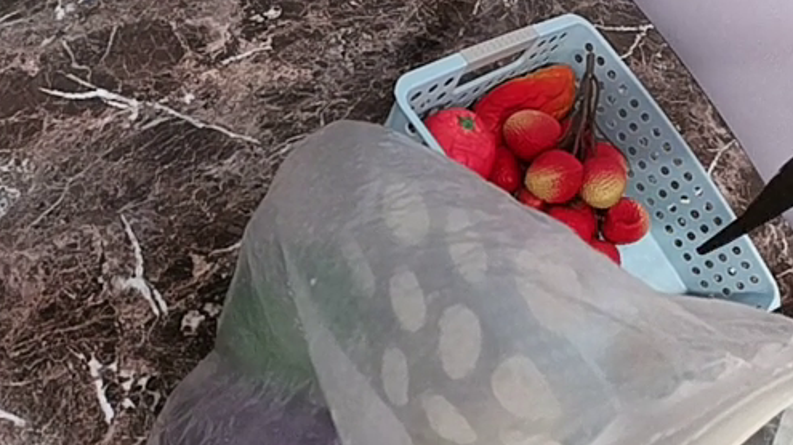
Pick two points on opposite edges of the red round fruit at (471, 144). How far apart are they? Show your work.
Actual size ≈ 4.9 cm
Edges: (439, 113), (493, 166)
Size in the image = √((493 − 439)² + (166 − 113)²) = 76 px
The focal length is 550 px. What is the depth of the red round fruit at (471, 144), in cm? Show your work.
Depth = focal length × actual size / size in the image = 550 × 4.9 / 76 = 35.5 cm
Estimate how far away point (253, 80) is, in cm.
39.1
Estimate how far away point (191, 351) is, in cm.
30.4
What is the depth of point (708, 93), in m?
0.651
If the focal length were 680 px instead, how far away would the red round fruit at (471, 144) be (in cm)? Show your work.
Depth = focal length × actual size / size in the image = 680 × 4.9 / 76 = 43.8 cm
